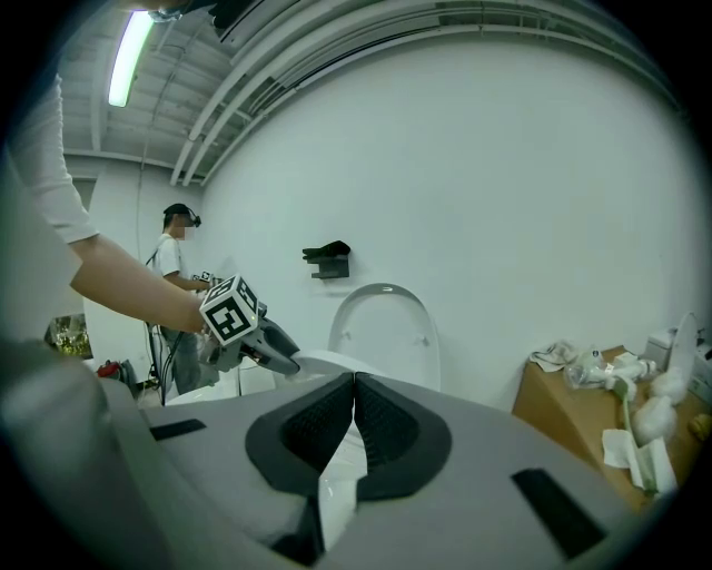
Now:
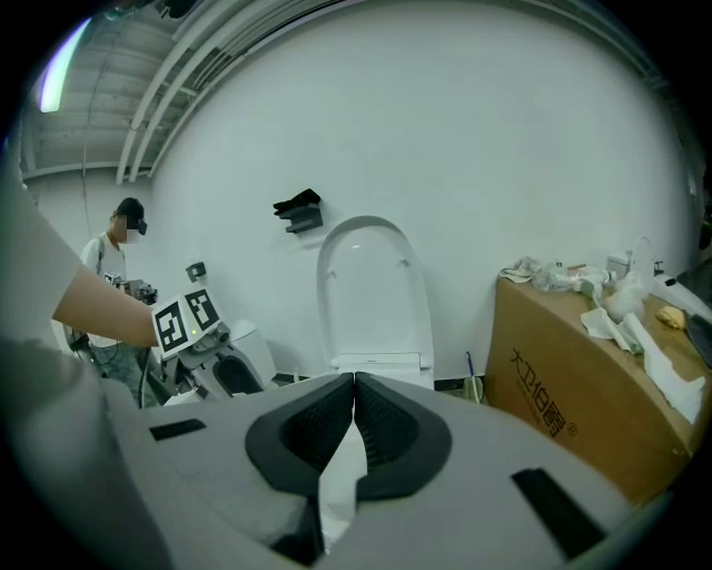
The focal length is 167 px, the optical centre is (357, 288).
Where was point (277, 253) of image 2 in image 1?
[301, 293]
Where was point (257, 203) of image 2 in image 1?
[290, 242]
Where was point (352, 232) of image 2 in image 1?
[372, 297]
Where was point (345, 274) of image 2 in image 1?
[359, 339]
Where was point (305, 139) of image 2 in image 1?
[343, 187]
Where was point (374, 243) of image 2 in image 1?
[394, 313]
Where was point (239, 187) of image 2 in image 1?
[277, 221]
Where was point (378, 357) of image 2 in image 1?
hidden
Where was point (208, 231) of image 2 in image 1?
[244, 253]
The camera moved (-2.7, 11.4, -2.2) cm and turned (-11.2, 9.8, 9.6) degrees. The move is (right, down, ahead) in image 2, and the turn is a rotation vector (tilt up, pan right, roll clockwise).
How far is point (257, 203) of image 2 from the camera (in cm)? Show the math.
Match in image 1: (290, 242)
Lens distortion: too large to triangulate
Estimated depth ≈ 79.3 cm
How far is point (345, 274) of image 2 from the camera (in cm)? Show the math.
Match in image 1: (359, 339)
Lens distortion: small
Without the rotation = (359, 339) rotated by (11.2, -9.8, -9.6) degrees = (336, 307)
Parallax in y = 307 - 274 = 33 px
Pixels from centre = 307 - 288 = 19 px
Depth = (focal length · move down - pixels from centre · move ahead) / parallax = (167 · 11.4 - 19 · (-2.2)) / 33 = (1903.8 - (-41.8)) / 33 = 1945.6 / 33 = 59.0 cm
